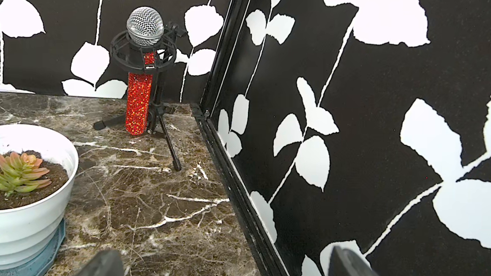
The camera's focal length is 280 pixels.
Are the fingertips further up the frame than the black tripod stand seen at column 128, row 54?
No.
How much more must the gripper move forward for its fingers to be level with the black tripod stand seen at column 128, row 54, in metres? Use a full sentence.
The gripper's remaining advance to be level with the black tripod stand seen at column 128, row 54 is 0.335 m.
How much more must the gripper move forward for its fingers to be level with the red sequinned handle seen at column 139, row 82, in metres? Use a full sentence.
The gripper's remaining advance to be level with the red sequinned handle seen at column 139, row 82 is 0.359 m.
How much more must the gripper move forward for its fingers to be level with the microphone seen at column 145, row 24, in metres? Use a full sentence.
The gripper's remaining advance to be level with the microphone seen at column 145, row 24 is 0.332 m.
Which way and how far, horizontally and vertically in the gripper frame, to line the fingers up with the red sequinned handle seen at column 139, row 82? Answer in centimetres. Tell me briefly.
Move 13.7 cm to the left and 9.7 cm down.
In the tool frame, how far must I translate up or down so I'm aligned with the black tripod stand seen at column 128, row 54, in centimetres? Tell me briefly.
It's 4.5 cm down.
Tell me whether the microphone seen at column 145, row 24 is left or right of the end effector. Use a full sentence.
To bring the tool in line with the microphone seen at column 145, row 24, nudge it left.
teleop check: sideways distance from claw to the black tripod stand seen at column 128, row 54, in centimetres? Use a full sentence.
The arm's lateral step to align the jaws with the black tripod stand seen at column 128, row 54 is 14.0 cm to the left.
